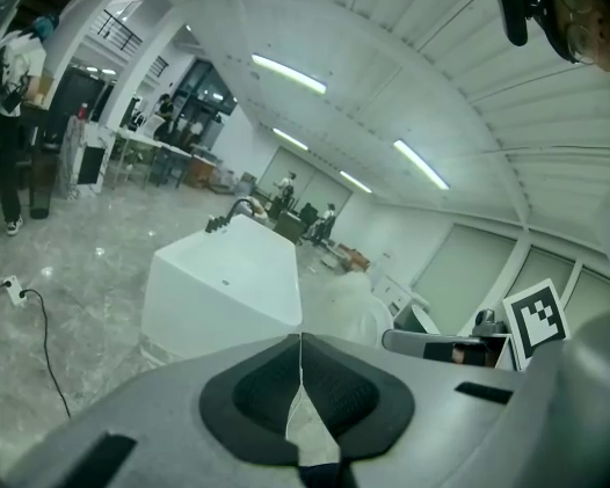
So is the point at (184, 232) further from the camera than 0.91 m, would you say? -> yes
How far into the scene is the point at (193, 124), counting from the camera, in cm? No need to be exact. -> 505
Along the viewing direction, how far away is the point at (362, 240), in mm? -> 5877
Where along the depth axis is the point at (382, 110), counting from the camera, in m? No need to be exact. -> 2.18
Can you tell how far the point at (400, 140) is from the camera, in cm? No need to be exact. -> 216
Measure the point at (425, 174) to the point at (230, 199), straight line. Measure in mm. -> 4971
